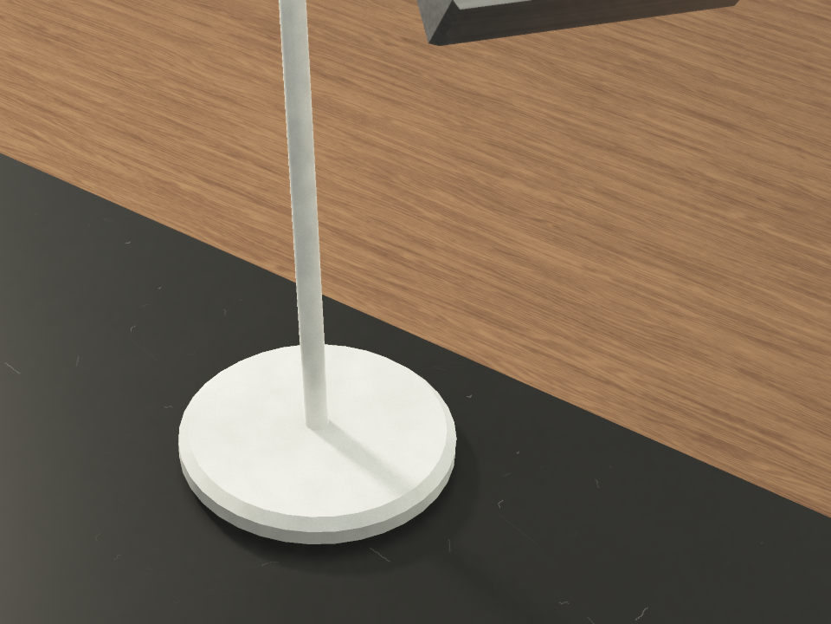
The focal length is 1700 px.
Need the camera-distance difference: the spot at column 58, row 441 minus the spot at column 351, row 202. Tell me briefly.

Something like -1.67 m.

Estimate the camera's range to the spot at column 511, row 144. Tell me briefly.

2.67 m.

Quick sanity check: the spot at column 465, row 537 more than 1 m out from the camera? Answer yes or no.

no

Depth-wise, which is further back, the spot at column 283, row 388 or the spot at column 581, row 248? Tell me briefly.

The spot at column 581, row 248, I'd say.

